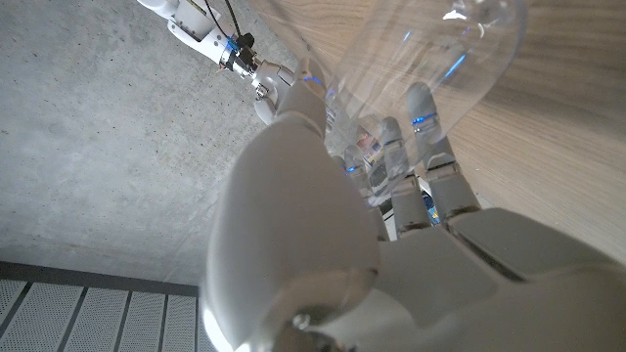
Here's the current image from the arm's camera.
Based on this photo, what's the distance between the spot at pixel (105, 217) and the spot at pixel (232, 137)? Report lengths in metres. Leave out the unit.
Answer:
0.704
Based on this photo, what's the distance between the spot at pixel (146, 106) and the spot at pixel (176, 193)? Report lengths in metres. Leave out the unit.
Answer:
0.408
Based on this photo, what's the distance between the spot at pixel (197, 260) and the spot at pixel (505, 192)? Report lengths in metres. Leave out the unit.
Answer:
1.579
